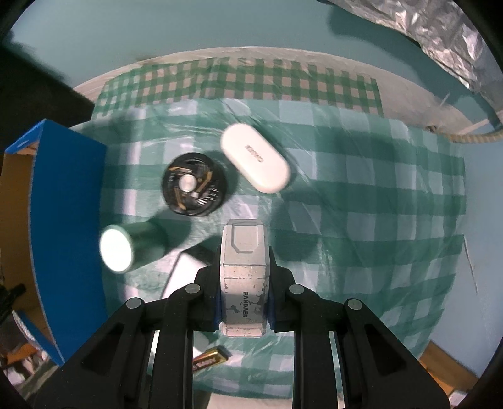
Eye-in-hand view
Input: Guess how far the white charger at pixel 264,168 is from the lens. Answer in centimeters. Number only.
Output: 16.0
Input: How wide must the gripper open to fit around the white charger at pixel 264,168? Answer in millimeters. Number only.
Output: 35
